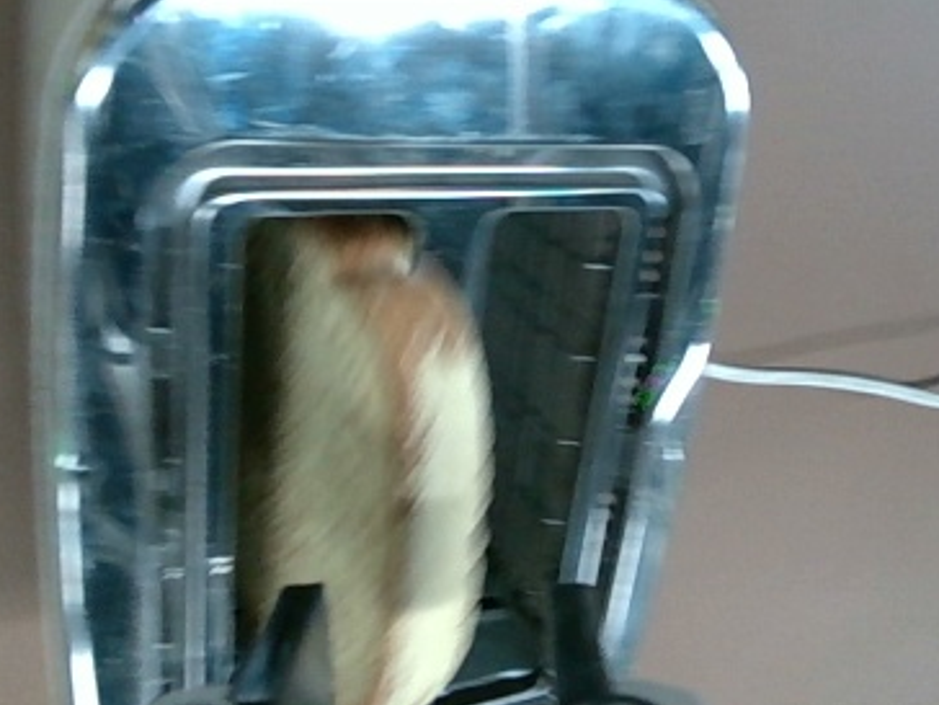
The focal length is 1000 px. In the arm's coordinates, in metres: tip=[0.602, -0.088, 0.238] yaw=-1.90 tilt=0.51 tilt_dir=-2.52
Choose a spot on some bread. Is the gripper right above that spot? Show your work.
Bread: at (367, 386)
Going straight down, the gripper lands at: (373, 528)
Gap right in the picture ≈ 0.004 m
Gap up in the picture ≈ 0.026 m
Picture right, in the arm's axes = (cos(yaw), sin(yaw)) = (cos(-1.90), sin(-1.90)) = (-0.323, -0.946)
Picture up, in the arm's axes = (-sin(yaw), cos(yaw)) = (0.946, -0.323)
Move = gap right × picture right + gap up × picture up = 0.004 × (-0.323, -0.946) + 0.026 × (0.946, -0.323) = (0.023, -0.012) m
Goal = tip + move = (0.602, -0.088) + (0.023, -0.012) = (0.625, -0.100) m
Length of the move = √(0.023² + (-0.012)²) = 0.026 m
Lined up (within 0.02 m)? 0.026 ≥ 0.02, so no
